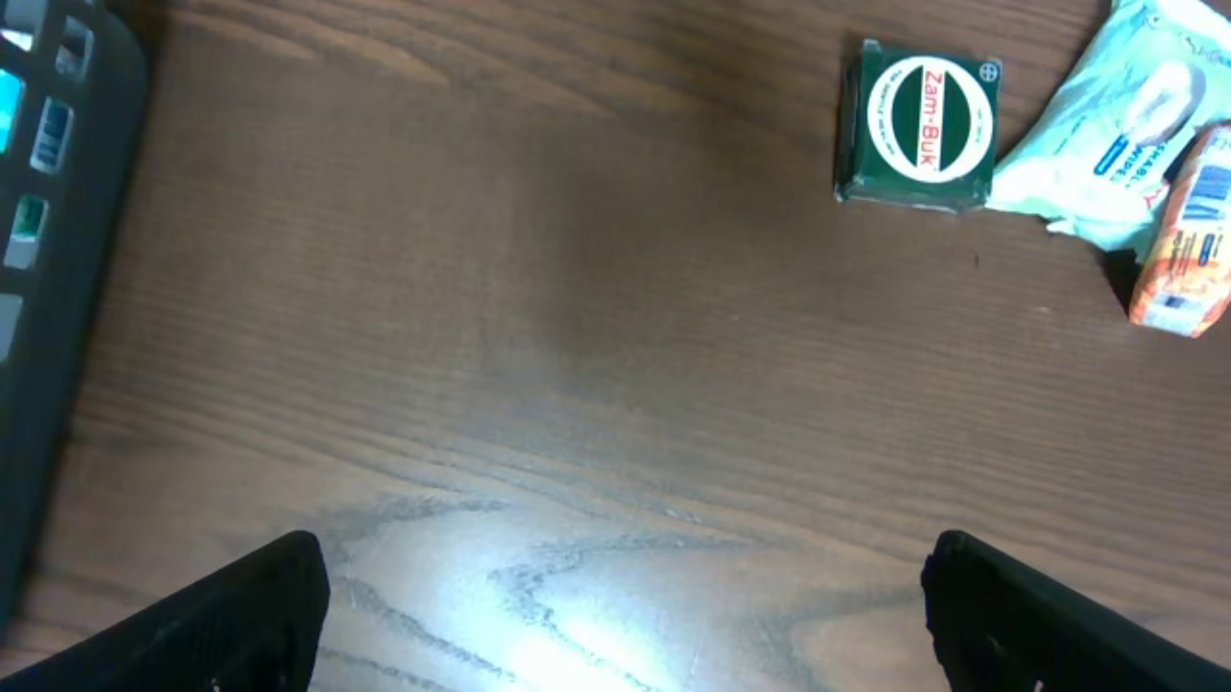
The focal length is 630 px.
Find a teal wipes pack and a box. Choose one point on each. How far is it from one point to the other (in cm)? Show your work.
Teal wipes pack: at (1143, 95), depth: about 26.2 cm
Box: at (920, 97), depth: about 26.2 cm
Offset across the image: about 9.5 cm
Depth offset = 26.2 - 26.2 = 0.0 cm
Distance = sqrt(offset across the image^2 + depth offset^2) = sqrt(9.5^2 + 0.0^2) = 9.5 cm
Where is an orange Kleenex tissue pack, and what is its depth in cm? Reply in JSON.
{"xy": [1181, 296], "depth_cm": 25.8}
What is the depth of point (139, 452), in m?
0.271
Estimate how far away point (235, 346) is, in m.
0.275
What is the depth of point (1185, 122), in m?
0.259
